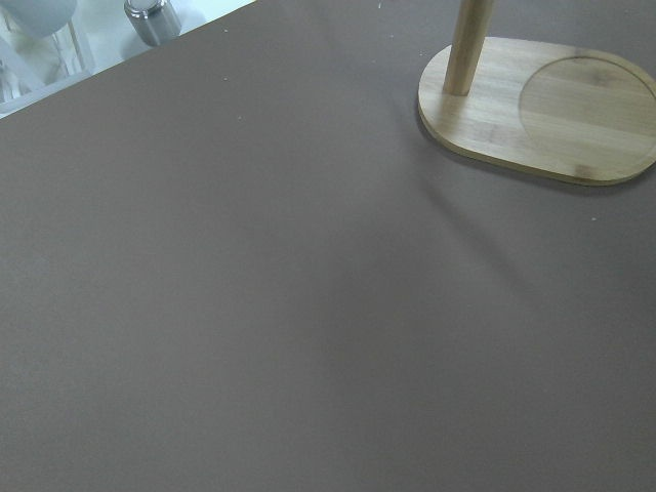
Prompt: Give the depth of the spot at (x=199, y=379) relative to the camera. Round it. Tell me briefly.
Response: Roughly 15 in.

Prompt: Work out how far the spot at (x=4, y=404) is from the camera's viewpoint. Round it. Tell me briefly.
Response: 15 in or so.

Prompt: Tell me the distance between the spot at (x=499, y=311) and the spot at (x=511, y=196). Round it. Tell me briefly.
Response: Roughly 4 in in a straight line.

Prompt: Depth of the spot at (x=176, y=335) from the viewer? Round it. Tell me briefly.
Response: Approximately 15 in.

